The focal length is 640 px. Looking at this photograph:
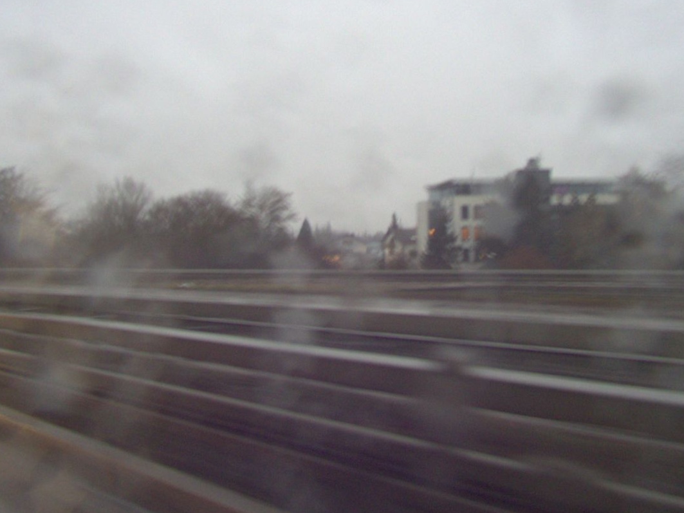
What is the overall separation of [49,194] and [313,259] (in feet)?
71.7

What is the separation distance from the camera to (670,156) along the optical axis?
33.5m

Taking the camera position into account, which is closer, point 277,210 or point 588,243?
point 277,210

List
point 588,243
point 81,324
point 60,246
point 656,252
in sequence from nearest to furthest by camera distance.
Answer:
point 81,324 → point 656,252 → point 60,246 → point 588,243

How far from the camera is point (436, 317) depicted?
418 centimetres

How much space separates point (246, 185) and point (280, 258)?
857cm

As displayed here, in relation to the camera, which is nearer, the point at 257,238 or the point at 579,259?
the point at 257,238

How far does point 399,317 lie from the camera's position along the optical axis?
437cm

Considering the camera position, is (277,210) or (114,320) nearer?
(114,320)

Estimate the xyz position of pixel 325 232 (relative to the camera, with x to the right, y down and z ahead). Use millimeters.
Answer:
(-1425, -2065, 55992)

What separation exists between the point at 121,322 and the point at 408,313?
4368 millimetres

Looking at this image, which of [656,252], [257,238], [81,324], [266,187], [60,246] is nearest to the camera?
[81,324]

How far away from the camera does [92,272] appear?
4005cm

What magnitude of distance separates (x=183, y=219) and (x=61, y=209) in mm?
28130

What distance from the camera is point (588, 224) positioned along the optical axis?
79194 millimetres

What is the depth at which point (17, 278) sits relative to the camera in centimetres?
4599

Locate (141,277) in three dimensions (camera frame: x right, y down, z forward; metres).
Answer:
(-9.57, 0.99, 30.57)

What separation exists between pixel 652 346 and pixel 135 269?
35.8m

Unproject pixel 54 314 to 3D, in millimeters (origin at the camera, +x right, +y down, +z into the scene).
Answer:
(-3916, 767, 8710)

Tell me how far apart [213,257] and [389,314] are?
67.3 metres

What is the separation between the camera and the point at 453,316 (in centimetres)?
405

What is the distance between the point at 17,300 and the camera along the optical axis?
830cm

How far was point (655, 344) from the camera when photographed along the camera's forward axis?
11.0 ft
